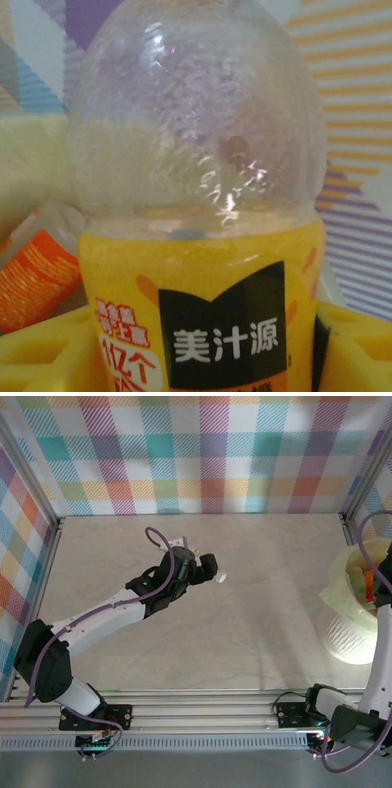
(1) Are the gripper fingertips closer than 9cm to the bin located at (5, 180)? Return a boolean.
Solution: false
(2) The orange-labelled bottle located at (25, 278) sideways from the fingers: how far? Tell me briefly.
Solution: About 11.6cm left, I think.
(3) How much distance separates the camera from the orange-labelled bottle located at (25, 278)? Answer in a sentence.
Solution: It's about 20.2cm away.
